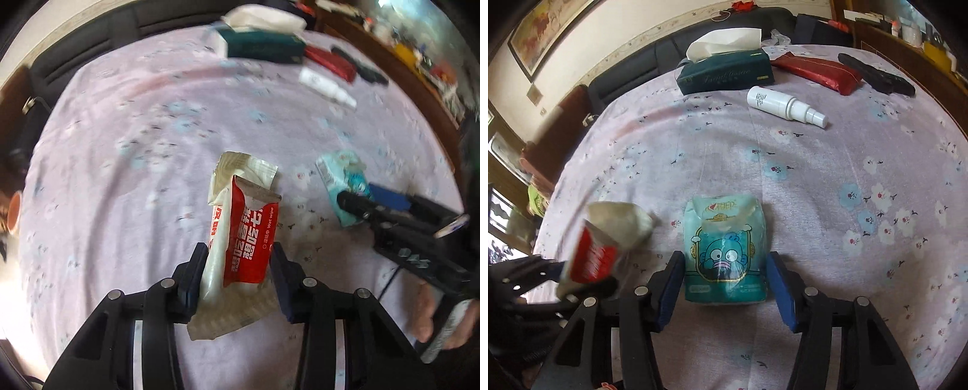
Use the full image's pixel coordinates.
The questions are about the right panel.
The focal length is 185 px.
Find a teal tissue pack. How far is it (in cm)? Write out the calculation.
Pixel: (725, 249)
Edges: (684, 250), (767, 248)
Size in pixels = √((767 - 684)² + (250 - 248)²) = 83 px
Real size ≈ 5.6 cm
Distance = focal length × real size / size in pixels = 185 × 5.6 / 83 = 12.5 cm
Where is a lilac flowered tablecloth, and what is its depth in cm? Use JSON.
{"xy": [878, 180], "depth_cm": 12.1}
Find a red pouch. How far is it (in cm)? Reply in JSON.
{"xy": [818, 72], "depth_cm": 20.1}
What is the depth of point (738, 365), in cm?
9.2
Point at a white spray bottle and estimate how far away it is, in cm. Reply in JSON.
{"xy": [785, 106], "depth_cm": 16.7}
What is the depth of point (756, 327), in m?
0.103
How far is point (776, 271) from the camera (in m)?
0.093
